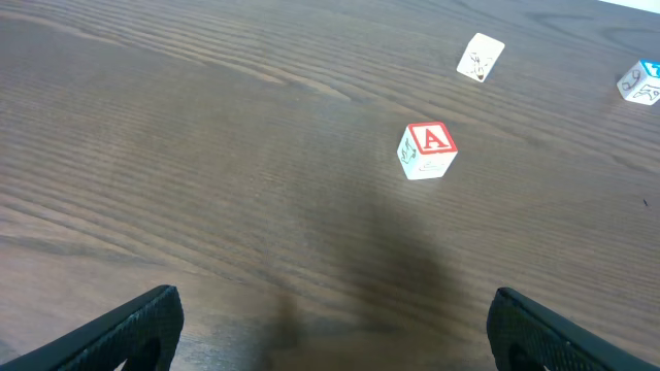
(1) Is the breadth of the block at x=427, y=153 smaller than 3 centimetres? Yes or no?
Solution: no
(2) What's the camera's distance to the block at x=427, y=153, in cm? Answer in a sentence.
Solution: In this image, the depth of the block at x=427, y=153 is roughly 23.0 centimetres.
